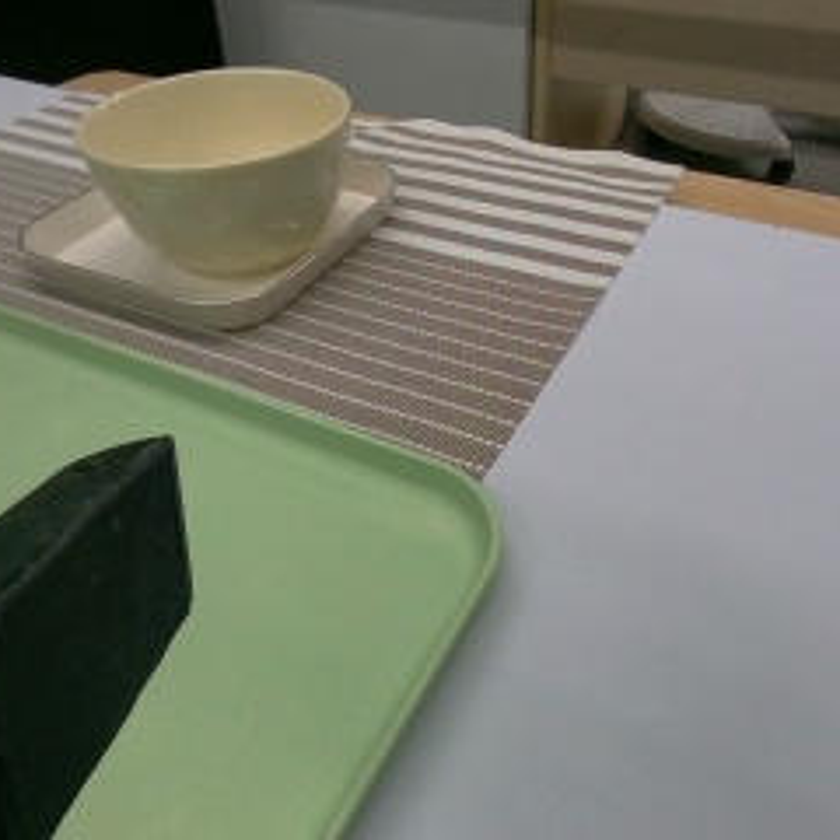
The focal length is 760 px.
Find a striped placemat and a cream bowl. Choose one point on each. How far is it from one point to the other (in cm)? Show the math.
Striped placemat: at (421, 341), depth ≈ 32.3 cm
Cream bowl: at (194, 180), depth ≈ 30.2 cm
Difference across the image ≈ 10.9 cm
Depth difference = 32.3 - 30.2 = 2.1 cm
Distance = √(difference across the image² + depth difference²) = √(10.9² + 2.1²) = 11.1 cm
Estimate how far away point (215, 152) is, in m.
0.39
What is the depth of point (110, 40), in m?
1.17
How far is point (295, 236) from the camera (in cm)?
34.5
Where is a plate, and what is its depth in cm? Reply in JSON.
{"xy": [85, 250], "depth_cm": 38.5}
